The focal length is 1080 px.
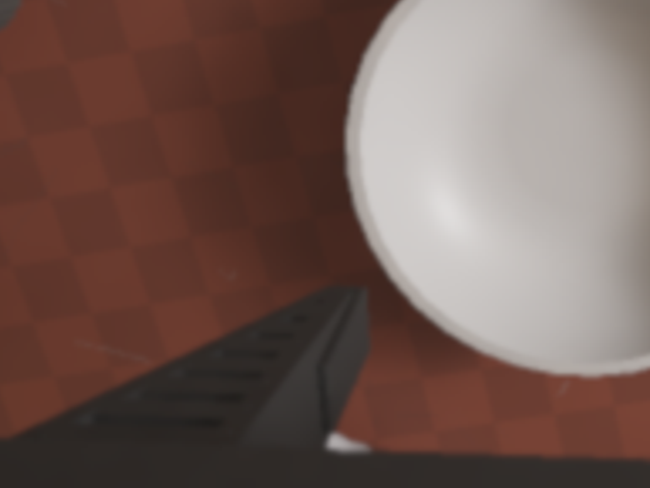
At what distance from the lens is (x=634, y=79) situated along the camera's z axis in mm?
242

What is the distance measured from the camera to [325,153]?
276mm

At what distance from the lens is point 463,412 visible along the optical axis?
29.4cm

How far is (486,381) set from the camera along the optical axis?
0.29 metres

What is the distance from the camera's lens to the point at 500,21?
24.4 cm

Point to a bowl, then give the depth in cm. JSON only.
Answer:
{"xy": [584, 146], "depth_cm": 25.2}

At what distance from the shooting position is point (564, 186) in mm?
257
